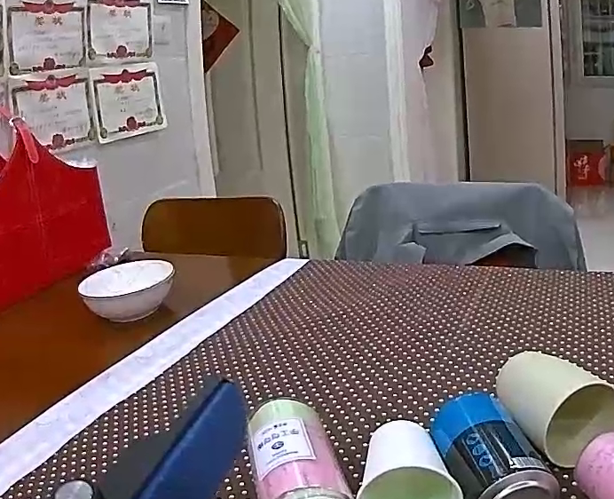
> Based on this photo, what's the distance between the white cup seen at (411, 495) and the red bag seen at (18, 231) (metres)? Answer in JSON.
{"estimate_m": 0.95}
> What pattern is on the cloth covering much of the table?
Small pale dots on brown
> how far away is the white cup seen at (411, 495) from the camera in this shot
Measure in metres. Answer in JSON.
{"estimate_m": 0.35}
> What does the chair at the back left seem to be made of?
Wood
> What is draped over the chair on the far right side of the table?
A grey garment
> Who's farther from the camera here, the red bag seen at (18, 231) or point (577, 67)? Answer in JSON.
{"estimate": "point (577, 67)"}
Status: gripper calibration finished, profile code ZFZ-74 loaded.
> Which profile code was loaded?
ZFZ-74
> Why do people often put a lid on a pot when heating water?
It traps heat so the water boils faster.
